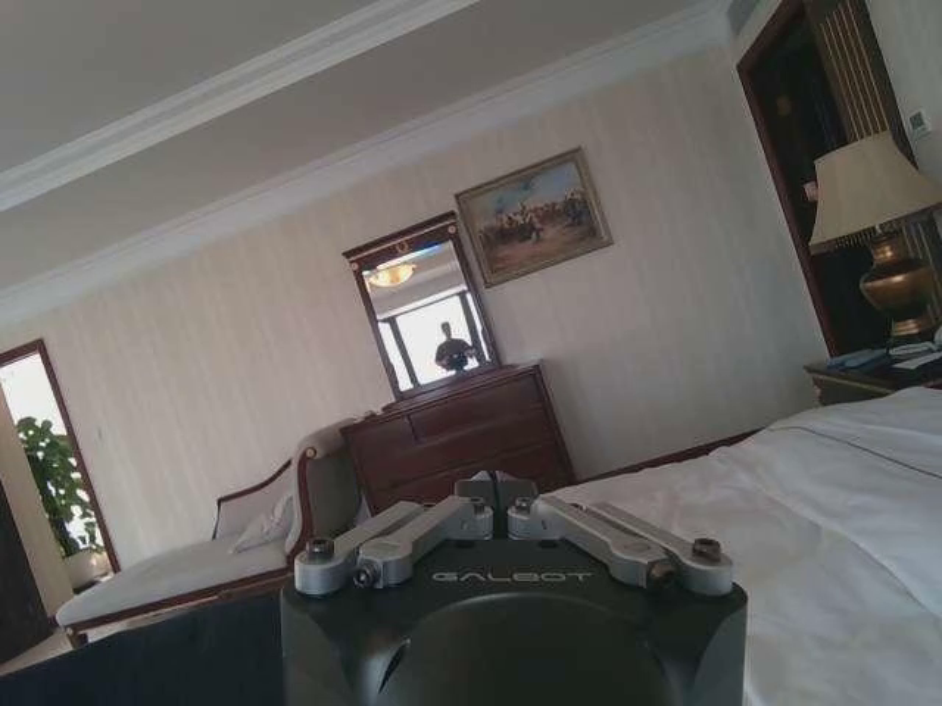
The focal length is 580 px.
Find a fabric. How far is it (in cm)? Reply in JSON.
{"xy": [822, 506], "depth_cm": 95.4}
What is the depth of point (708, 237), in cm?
329.9
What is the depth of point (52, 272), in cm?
394.5
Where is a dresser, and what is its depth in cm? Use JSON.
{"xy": [492, 419], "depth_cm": 308.4}
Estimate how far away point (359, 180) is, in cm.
360.4
